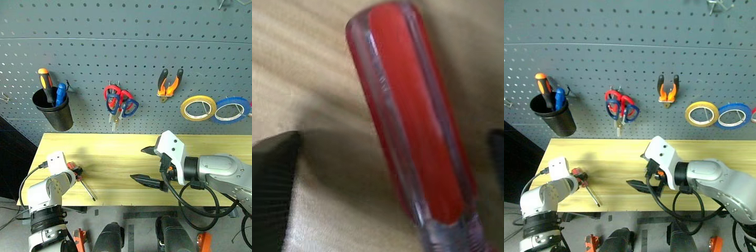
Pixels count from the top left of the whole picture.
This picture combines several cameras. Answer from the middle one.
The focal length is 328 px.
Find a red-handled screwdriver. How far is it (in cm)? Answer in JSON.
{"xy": [411, 125], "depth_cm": 8.7}
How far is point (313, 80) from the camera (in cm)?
10.6
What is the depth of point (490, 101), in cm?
10.4
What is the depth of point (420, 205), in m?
0.088
